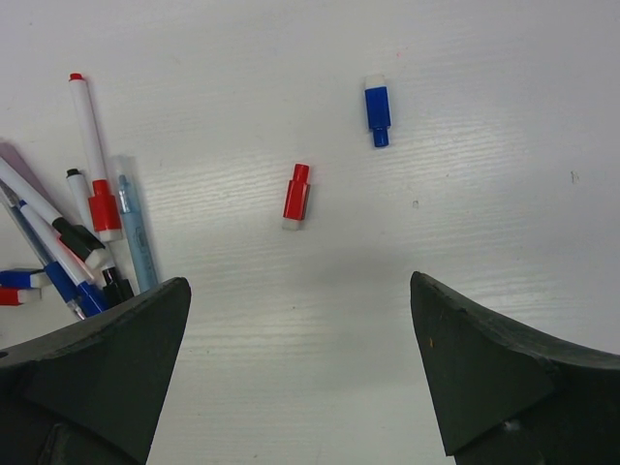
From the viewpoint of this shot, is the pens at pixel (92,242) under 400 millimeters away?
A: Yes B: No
A: Yes
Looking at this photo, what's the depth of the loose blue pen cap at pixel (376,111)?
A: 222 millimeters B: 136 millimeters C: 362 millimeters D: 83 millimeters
A: 222 millimeters
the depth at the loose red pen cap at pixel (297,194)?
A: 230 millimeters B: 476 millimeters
A: 230 millimeters
